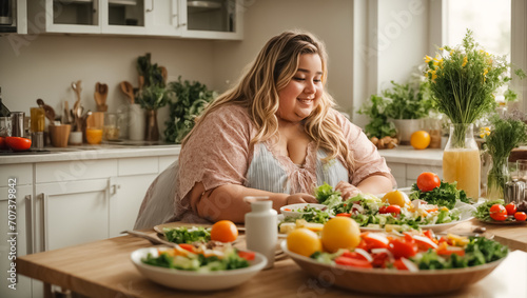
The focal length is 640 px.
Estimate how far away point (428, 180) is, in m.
2.00
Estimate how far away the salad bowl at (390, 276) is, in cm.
113.2
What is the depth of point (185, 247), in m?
1.27
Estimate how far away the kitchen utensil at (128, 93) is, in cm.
436.3
